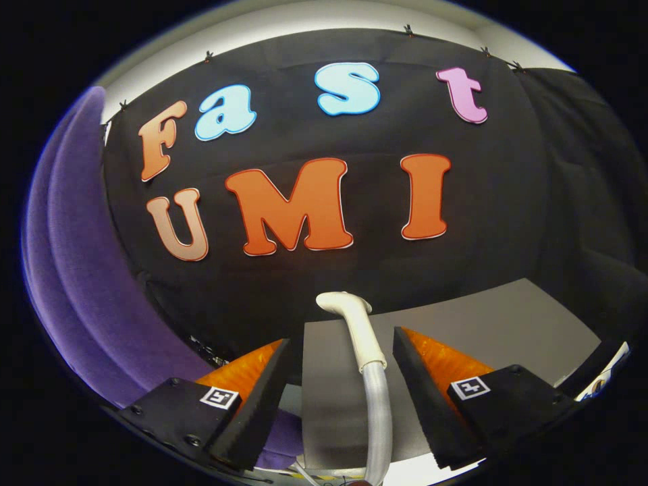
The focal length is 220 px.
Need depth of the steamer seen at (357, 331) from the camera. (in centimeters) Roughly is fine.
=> 28
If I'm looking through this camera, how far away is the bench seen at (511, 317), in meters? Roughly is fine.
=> 0.29
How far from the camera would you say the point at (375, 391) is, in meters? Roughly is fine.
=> 0.17
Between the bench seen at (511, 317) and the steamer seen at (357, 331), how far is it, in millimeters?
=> 318
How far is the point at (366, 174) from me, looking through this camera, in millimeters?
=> 638
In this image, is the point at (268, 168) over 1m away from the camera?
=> Nope
